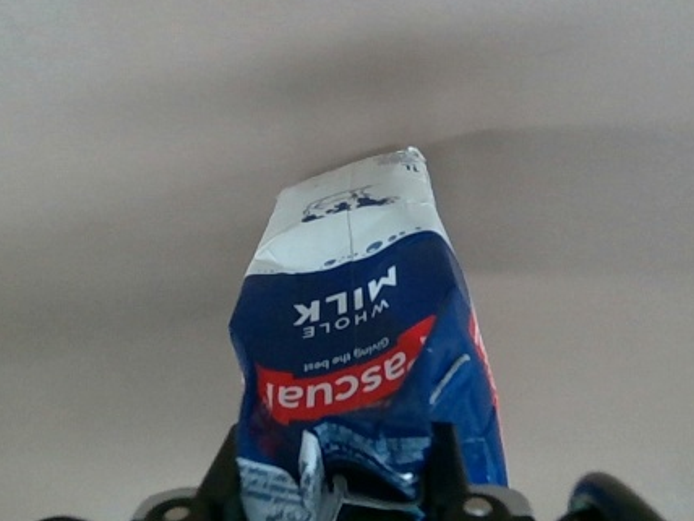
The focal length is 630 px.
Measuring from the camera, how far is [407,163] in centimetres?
30.2

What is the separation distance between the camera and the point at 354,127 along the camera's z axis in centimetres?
34.7

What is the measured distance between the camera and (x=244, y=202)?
380 mm

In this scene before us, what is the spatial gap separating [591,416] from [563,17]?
0.246 m

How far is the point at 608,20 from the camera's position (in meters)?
0.296

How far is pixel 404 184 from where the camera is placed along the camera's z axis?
0.708ft

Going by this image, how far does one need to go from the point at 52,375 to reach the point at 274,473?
15.68 inches

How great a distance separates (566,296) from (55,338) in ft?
1.144

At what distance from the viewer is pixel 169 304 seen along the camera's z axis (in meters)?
0.425

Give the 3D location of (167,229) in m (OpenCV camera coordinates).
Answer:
(-0.112, -0.020, 0.400)

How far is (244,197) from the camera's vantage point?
37.9cm

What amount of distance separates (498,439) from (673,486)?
1.017 feet

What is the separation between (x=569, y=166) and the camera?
33.1 centimetres

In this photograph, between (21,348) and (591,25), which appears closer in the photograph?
(591,25)

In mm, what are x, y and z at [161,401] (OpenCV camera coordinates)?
(-133, 101, 464)

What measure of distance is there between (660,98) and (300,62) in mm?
189

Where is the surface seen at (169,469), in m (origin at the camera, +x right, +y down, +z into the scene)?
(-0.134, 0.158, 0.493)

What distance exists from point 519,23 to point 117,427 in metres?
0.397

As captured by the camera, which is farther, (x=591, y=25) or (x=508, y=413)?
(x=508, y=413)

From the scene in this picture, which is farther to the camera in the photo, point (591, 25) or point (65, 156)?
point (65, 156)

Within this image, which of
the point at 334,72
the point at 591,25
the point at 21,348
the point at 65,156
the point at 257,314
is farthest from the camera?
the point at 21,348

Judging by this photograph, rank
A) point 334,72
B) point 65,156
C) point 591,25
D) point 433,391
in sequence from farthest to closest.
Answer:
point 65,156
point 334,72
point 591,25
point 433,391

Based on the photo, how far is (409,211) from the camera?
7.26 inches
